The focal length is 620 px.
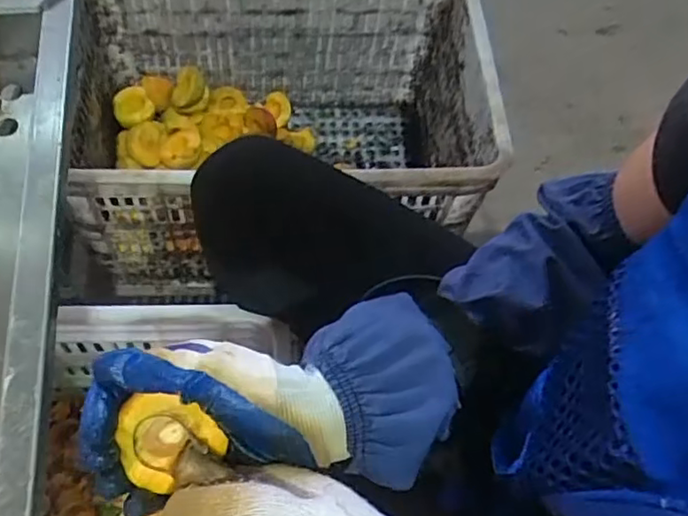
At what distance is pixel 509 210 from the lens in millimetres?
1041

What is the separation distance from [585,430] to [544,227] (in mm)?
163

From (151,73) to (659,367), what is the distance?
890 millimetres

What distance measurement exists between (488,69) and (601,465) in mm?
593

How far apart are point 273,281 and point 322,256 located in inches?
2.15

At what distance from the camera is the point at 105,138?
854mm

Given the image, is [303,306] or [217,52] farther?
[217,52]

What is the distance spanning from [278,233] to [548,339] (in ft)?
0.928

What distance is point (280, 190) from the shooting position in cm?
55.8

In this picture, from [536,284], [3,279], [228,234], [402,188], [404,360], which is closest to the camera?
[404,360]

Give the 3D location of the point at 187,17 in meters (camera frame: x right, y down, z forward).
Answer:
(-0.221, -0.331, 0.851)

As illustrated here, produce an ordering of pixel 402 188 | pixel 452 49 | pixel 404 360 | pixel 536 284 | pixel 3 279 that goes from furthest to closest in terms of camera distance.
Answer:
1. pixel 452 49
2. pixel 402 188
3. pixel 3 279
4. pixel 536 284
5. pixel 404 360

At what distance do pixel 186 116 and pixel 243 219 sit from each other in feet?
1.457

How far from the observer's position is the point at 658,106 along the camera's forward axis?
3.809 ft

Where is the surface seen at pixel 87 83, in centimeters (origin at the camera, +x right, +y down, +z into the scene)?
(-34.2, -23.0, 79.0)

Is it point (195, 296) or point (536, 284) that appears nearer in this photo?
point (536, 284)

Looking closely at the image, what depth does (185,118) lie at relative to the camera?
93.4cm

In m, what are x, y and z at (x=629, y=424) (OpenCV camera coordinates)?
(0.102, 0.062, 0.239)

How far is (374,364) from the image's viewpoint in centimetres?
33.2

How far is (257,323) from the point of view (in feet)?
1.888

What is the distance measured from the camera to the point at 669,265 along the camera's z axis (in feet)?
0.853

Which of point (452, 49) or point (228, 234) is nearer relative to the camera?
point (228, 234)

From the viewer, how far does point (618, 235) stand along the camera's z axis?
1.231 ft
